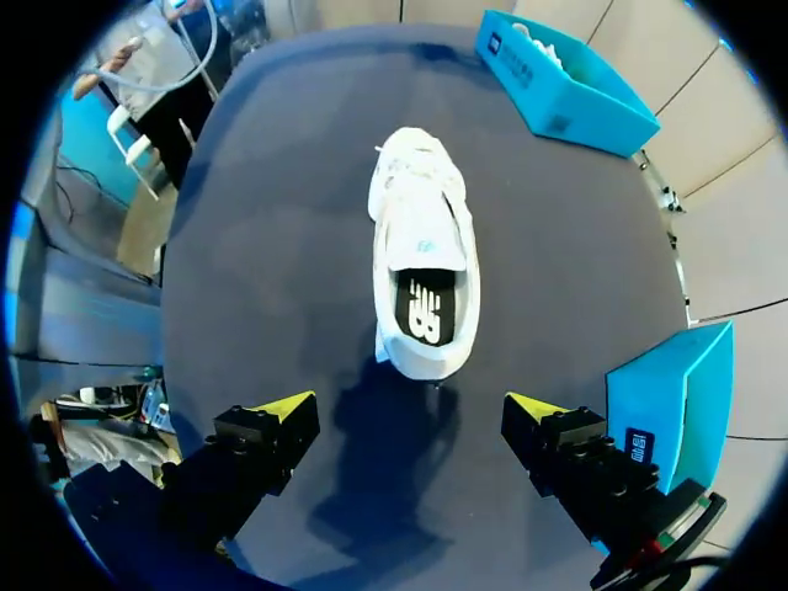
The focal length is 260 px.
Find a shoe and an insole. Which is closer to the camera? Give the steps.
Shoe: at (425, 264), depth ≈ 19.5 cm
Insole: at (425, 307), depth ≈ 24.7 cm
Compare the depths: 19.5 < 24.7
Closer to the camera: shoe
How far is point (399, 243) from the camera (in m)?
0.201
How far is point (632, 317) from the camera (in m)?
0.305
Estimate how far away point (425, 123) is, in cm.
33.5
